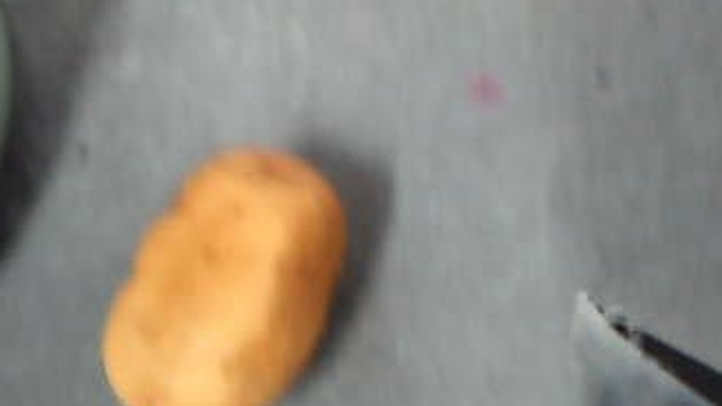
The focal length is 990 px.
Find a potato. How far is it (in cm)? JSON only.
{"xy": [217, 323], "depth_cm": 28.2}
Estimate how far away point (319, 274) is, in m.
0.299
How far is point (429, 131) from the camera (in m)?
0.337
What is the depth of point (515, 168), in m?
0.319
